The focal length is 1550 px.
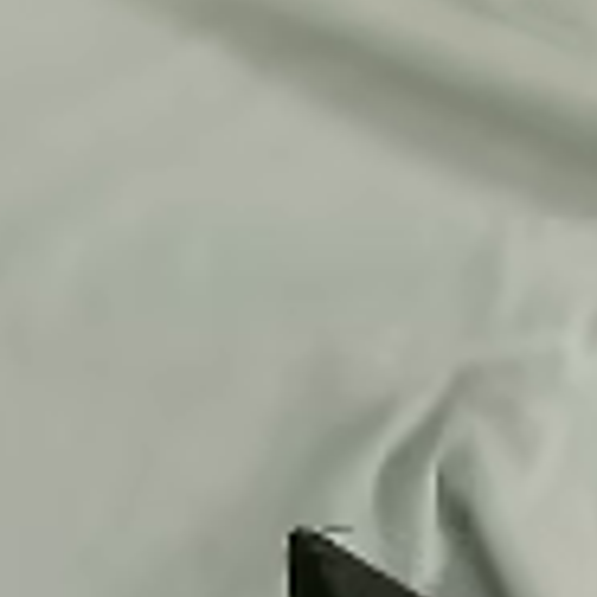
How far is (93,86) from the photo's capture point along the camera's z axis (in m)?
0.326

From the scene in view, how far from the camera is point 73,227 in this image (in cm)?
33.3

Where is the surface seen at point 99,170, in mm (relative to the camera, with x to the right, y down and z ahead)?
(-43, -28, 333)

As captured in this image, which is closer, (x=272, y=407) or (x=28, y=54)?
(x=28, y=54)

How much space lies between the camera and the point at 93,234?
33.7 cm

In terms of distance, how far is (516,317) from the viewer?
0.426 metres

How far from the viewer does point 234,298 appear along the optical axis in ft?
1.200

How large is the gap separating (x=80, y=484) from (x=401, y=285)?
0.098 metres

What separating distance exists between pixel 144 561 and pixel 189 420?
3.8cm

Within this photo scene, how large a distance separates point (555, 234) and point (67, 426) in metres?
0.149

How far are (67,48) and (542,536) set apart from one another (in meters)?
0.223

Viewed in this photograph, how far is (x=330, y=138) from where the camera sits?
0.368 metres

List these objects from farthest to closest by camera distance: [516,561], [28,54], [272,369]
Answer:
[516,561]
[272,369]
[28,54]

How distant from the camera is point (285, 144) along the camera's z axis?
1.183ft

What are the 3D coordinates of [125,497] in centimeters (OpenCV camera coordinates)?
(-4.1, 4.8, 36.6)

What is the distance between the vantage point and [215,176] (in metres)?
0.352

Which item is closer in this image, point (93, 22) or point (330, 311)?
point (93, 22)

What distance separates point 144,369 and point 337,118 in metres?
0.074

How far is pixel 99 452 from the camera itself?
357mm

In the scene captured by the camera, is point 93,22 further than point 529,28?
No

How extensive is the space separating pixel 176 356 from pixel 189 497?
39 mm

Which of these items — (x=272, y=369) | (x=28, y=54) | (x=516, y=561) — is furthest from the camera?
(x=516, y=561)

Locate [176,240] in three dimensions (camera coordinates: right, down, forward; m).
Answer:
(-0.028, -0.013, 0.351)
